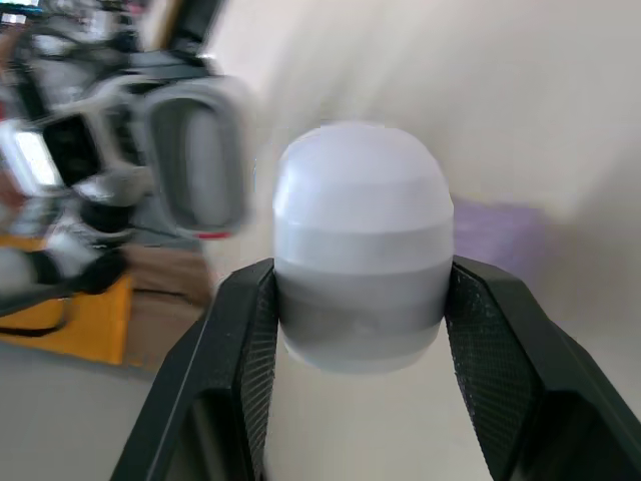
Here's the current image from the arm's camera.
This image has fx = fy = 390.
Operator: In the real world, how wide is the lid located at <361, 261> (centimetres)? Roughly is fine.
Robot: The lid located at <361, 261>: about 4 centimetres.
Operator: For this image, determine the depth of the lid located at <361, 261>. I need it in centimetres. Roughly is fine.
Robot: I'd estimate 8 centimetres.
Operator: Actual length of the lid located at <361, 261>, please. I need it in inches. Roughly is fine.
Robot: That's around 2 inches.
